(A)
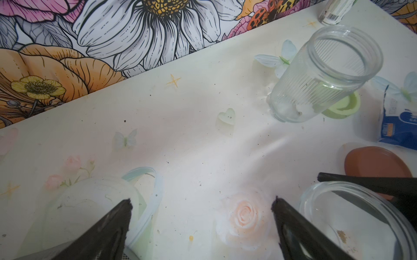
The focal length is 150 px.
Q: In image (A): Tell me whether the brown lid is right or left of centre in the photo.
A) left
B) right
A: B
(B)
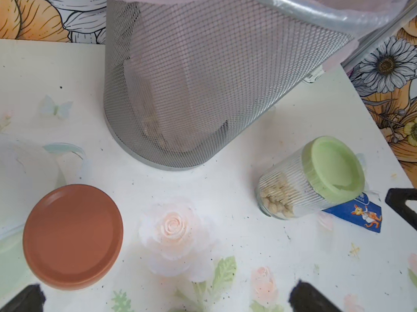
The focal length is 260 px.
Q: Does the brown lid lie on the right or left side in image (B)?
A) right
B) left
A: B
